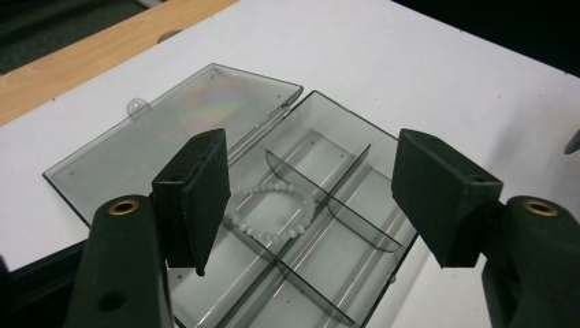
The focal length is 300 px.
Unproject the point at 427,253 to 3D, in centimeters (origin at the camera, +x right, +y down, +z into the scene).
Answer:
(10.4, 6.7, 22.3)

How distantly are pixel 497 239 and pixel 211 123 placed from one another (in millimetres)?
247

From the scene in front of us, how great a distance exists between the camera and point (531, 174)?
0.269 metres

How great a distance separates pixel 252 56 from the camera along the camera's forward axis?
0.335 m

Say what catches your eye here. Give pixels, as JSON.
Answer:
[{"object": "pale bead bracelet", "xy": [272, 211]}]

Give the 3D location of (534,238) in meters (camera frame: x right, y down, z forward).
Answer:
(0.051, 0.016, 0.062)

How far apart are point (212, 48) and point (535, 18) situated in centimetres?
41.9

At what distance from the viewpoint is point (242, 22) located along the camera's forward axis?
1.213 ft

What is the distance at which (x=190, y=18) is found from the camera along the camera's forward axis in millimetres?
399

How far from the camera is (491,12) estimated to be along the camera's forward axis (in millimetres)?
410

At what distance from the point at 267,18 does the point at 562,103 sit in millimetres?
353

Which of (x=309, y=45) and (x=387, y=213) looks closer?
(x=387, y=213)

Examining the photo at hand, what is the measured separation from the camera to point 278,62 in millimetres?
333

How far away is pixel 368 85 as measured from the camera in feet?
1.052

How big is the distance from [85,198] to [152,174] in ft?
0.169

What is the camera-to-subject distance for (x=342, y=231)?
227 millimetres

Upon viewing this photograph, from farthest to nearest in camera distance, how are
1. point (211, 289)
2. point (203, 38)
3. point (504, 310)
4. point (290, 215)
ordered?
point (203, 38) > point (290, 215) > point (211, 289) > point (504, 310)

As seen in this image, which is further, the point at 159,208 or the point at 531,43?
the point at 531,43
